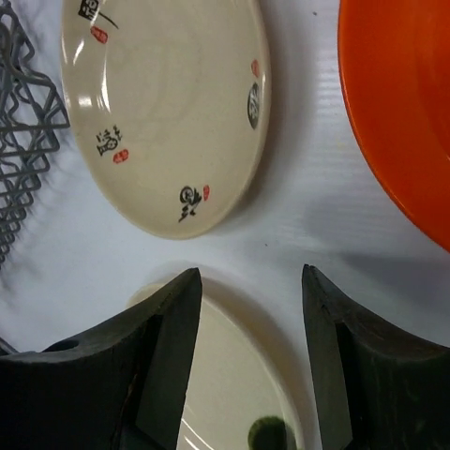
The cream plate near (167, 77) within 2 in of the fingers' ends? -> no
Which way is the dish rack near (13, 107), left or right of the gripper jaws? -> left
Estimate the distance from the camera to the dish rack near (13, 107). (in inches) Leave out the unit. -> 11.7
